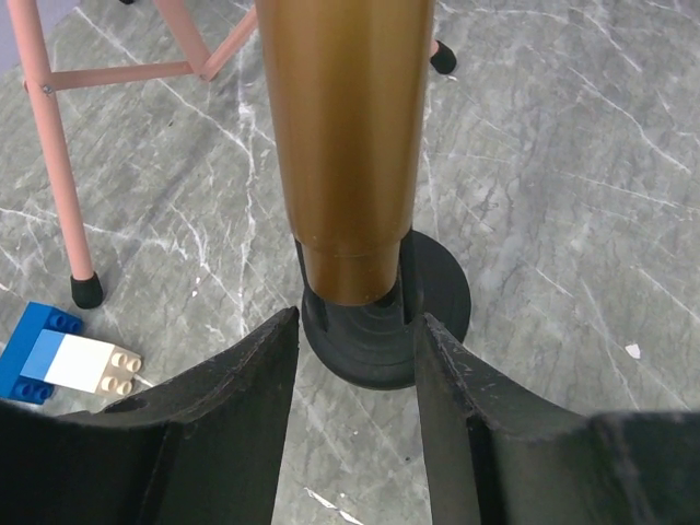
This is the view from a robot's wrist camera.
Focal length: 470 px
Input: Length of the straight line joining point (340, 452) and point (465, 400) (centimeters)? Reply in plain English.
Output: I'd say 23.5 cm.
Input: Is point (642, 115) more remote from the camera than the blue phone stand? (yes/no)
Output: No blue phone stand in view, so I can't say.
